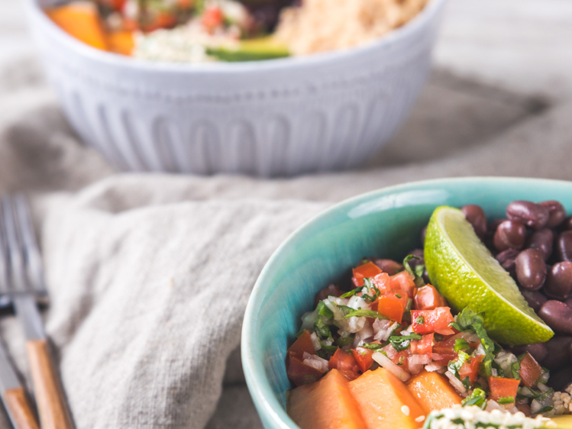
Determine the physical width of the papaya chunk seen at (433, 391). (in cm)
I'd put it at 1.8 cm.

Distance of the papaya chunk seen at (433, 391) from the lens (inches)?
I'd say 12.4 in.

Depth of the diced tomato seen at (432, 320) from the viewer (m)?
About 0.328 m.

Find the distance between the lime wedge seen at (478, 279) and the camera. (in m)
I'd estimate 0.324 m.

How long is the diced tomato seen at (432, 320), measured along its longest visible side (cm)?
Somewhere around 1.4 cm.

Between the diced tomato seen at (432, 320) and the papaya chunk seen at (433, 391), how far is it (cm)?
Looks like 2.6 cm.

